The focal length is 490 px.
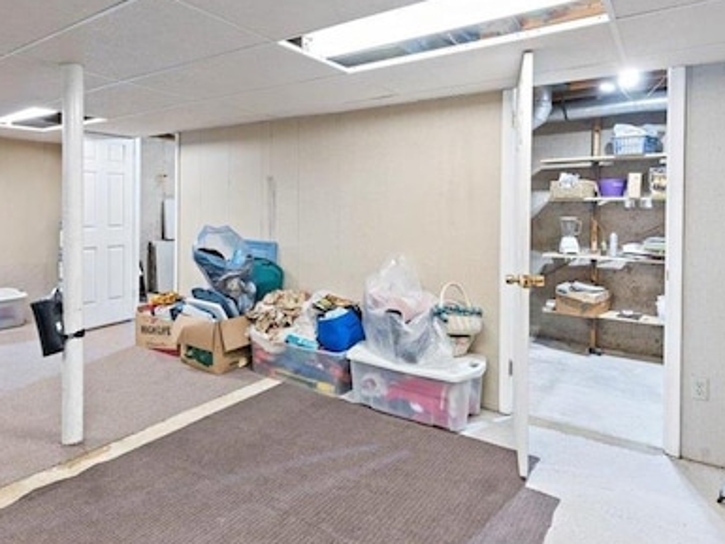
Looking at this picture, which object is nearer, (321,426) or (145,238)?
(321,426)

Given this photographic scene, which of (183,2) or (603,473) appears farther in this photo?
(603,473)

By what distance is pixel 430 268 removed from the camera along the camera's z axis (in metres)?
3.60

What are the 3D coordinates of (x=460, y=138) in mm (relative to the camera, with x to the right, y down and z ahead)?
(656, -931, 3383)

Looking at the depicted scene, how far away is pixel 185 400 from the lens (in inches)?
128

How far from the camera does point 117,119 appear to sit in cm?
397

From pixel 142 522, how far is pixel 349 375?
172cm

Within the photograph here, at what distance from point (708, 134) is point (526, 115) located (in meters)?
1.02

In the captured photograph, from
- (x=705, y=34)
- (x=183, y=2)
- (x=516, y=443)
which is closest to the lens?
(x=183, y=2)

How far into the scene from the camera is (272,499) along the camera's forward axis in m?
2.23

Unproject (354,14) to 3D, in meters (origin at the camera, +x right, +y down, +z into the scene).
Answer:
(-0.03, -1.02, 1.84)

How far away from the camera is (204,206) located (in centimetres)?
479

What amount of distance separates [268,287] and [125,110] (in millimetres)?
1854

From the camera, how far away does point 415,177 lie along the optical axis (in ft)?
11.8

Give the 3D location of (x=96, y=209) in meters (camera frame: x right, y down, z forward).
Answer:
(-2.89, -0.68, 5.01)

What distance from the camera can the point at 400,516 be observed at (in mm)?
2187

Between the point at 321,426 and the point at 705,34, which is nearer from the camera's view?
the point at 705,34

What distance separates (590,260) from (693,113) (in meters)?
2.17

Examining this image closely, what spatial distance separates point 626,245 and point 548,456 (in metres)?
2.55

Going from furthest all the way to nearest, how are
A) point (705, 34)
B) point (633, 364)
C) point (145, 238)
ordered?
1. point (145, 238)
2. point (633, 364)
3. point (705, 34)

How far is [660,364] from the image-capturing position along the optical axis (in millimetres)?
4576

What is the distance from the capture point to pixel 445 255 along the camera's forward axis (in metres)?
3.54

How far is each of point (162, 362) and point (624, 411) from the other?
3.37 meters
